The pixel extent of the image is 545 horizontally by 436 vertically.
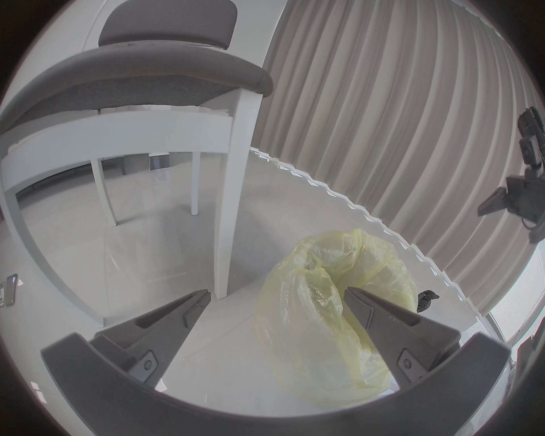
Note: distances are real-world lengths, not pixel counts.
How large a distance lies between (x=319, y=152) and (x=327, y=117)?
353 millimetres

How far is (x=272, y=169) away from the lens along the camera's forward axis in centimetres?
140.0

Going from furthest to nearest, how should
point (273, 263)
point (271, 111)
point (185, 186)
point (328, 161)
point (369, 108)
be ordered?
point (271, 111), point (328, 161), point (369, 108), point (185, 186), point (273, 263)

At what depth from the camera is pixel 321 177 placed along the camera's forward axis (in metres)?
1.359

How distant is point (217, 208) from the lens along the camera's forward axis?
20.5 centimetres

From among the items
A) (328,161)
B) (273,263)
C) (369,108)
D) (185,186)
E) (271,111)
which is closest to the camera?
(273,263)

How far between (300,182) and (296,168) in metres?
0.287

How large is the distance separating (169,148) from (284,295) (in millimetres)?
202

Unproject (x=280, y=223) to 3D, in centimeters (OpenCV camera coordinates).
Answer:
(3.3, 2.0, 69.7)

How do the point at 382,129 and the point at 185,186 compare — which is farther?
the point at 382,129

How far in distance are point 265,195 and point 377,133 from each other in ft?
3.457

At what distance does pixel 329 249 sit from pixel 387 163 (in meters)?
1.191

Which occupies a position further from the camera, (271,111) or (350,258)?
(271,111)

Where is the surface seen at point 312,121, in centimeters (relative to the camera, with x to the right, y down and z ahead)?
(37.6, -94.2, 122.4)

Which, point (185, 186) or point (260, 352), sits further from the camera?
point (185, 186)

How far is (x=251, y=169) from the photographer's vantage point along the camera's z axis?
123.1 centimetres

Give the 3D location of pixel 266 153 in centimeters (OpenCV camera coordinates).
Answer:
(-9.3, -83.6, 177.3)

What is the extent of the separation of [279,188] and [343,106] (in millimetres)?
917

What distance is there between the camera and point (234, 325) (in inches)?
11.69

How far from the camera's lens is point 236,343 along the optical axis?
264mm

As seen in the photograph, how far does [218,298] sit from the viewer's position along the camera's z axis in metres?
0.334

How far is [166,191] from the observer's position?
0.642 m

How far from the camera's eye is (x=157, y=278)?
0.322 m
